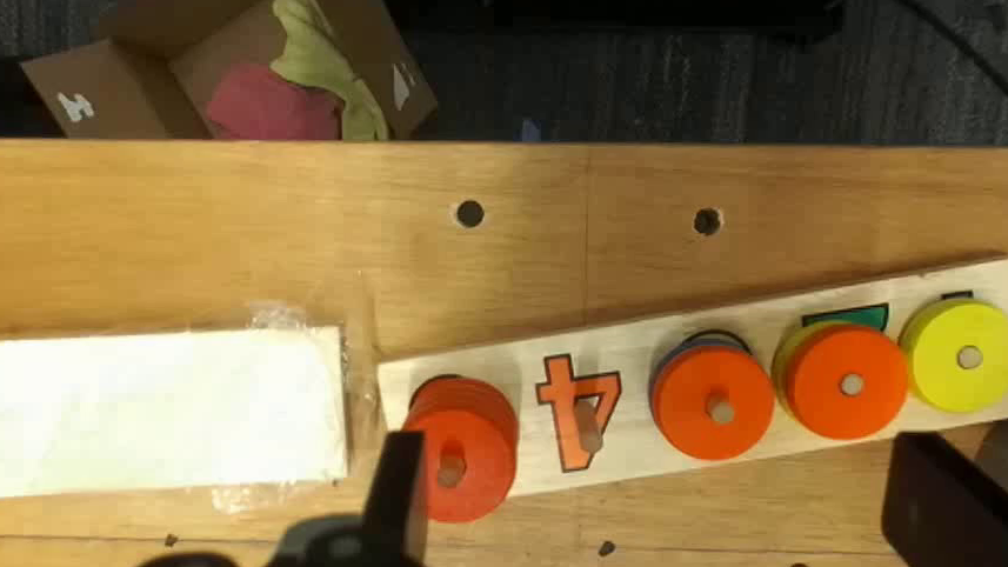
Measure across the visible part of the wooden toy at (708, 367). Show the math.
Physical span ≈ 5.0 cm
Endpoints: (698, 309), (725, 461)
Span in the image = √((725 - 698)² + (461 - 309)²) = 154 px
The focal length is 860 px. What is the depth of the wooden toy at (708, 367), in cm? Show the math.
Distance = focal length × physical span / span in the image = 860 × 5.0 / 154 = 27.9 cm
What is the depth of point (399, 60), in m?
0.94
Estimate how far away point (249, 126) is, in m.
1.18
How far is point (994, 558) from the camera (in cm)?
12.9
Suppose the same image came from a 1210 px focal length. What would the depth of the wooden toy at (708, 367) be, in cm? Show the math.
Distance = focal length × physical span / span in the image = 1210 × 5.0 / 154 = 39.3 cm
